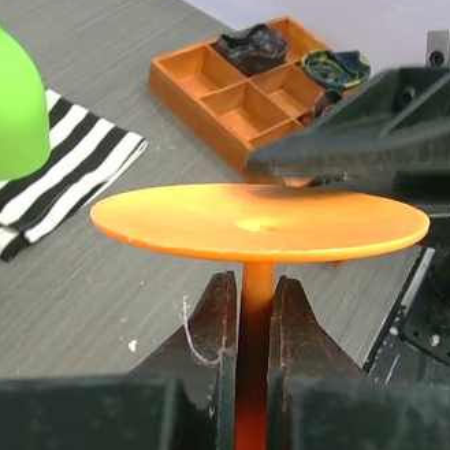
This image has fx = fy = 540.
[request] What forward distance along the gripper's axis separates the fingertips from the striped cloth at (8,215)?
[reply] approx. 0.260m
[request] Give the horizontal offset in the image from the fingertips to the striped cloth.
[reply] 0.246m to the left
